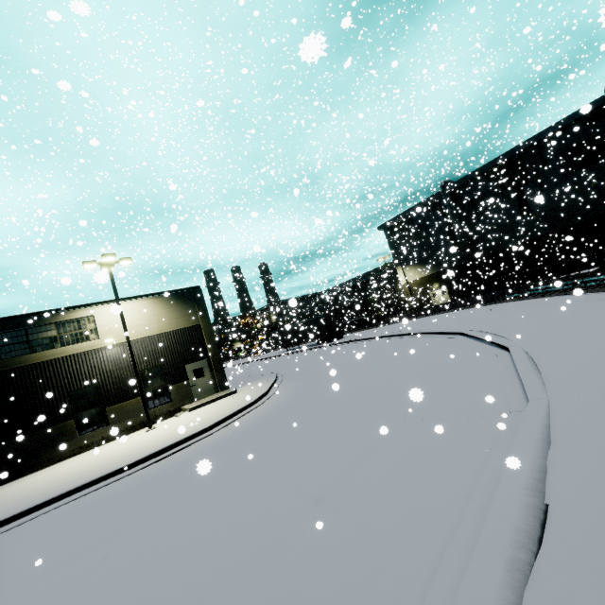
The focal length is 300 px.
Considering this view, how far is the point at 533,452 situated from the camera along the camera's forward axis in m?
4.43

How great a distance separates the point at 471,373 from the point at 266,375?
55.5ft

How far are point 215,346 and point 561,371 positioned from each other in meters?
19.0

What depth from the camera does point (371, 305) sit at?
49094 millimetres

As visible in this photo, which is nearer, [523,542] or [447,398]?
[523,542]

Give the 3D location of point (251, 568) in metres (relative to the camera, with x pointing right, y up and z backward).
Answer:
(-0.71, -3.74, -4.25)

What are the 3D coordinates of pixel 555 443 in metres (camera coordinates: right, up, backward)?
(3.80, -2.13, -4.55)

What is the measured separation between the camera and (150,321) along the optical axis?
19781 mm

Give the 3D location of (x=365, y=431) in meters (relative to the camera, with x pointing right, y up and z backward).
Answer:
(1.65, -3.38, -7.92)

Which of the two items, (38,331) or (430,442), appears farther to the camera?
(38,331)

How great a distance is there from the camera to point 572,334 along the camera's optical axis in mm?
9945

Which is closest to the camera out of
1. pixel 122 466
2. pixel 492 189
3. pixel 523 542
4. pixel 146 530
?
pixel 523 542

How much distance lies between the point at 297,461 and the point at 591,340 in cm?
900

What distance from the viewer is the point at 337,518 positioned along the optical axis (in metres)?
4.78

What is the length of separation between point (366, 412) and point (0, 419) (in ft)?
59.1

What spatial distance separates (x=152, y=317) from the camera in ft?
65.3

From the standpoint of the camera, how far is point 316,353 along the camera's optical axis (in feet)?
109

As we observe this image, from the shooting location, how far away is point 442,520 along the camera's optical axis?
13.4ft

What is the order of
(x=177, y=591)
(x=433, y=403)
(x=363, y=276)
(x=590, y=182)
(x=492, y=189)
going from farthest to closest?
(x=363, y=276), (x=492, y=189), (x=590, y=182), (x=433, y=403), (x=177, y=591)

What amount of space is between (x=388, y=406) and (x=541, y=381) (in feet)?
12.8

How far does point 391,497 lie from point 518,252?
42661 millimetres

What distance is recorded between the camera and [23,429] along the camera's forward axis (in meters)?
15.3

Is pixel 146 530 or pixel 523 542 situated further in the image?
pixel 146 530
